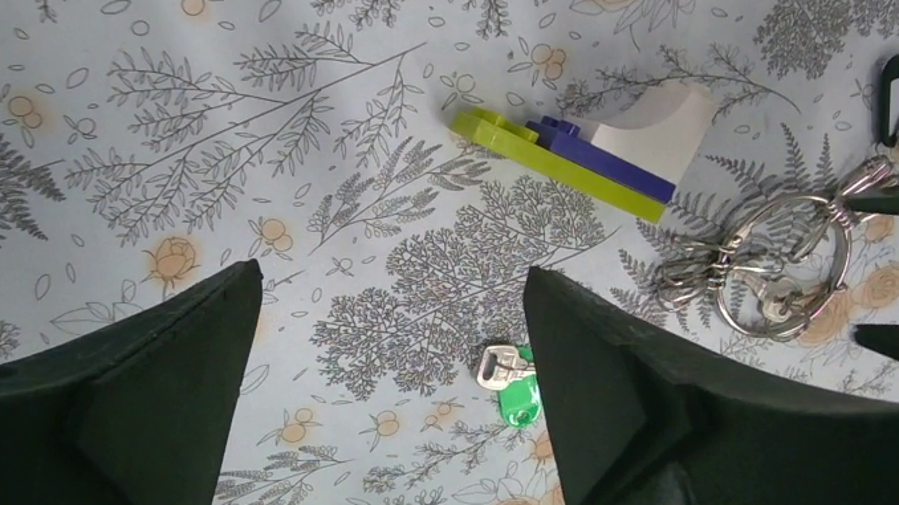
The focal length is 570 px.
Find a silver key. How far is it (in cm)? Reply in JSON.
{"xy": [504, 366], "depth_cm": 28.8}
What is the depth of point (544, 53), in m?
0.25
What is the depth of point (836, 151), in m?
0.29
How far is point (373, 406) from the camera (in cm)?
28.7
